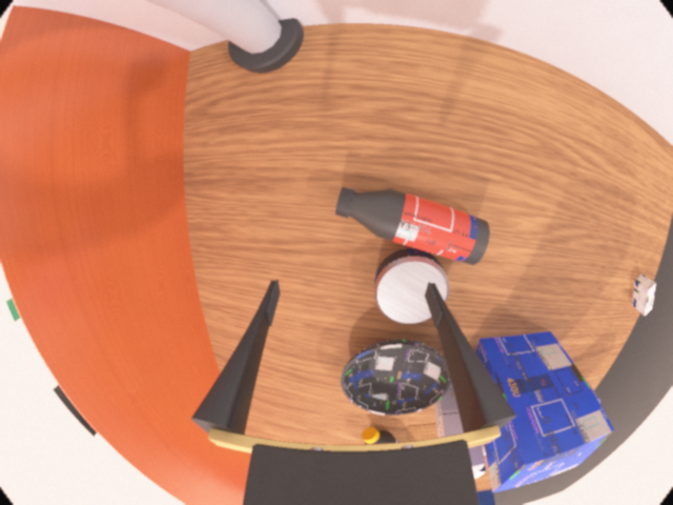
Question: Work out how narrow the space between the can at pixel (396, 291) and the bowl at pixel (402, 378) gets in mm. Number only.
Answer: 24

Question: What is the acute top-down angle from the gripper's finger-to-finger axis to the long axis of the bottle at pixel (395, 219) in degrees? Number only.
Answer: 12

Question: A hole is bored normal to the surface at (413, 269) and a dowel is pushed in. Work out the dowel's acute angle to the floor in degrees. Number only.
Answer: 90

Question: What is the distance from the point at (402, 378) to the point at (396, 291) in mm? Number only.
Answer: 174

